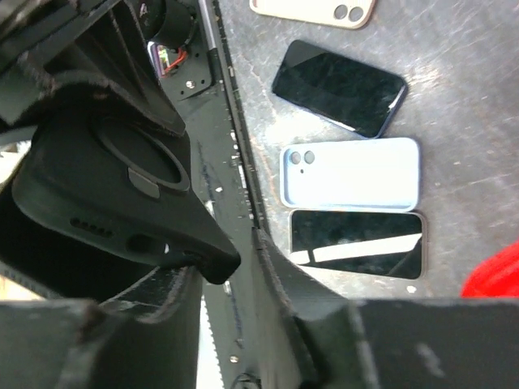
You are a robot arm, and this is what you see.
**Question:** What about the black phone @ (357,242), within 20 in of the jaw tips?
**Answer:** Yes

